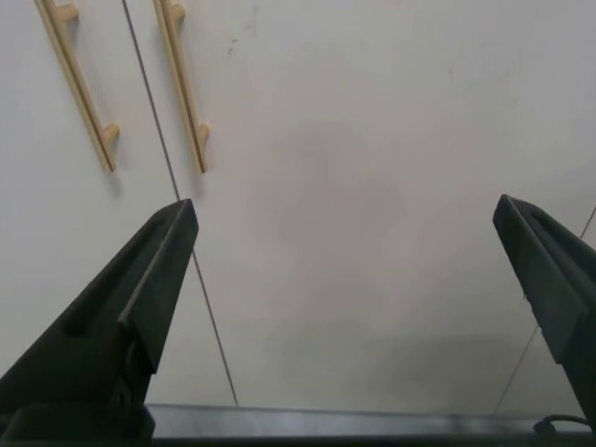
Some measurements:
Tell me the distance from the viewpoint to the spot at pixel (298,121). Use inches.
Its depth is about 12.7 in.

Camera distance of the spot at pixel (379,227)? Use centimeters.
It's roughly 38.3 cm from the lens.

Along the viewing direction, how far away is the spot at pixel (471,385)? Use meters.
About 0.545 m from the camera.

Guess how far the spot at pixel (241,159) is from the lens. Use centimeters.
Roughly 34.9 cm.

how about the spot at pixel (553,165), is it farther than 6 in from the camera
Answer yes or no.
yes

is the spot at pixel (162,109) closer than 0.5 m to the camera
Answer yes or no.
yes

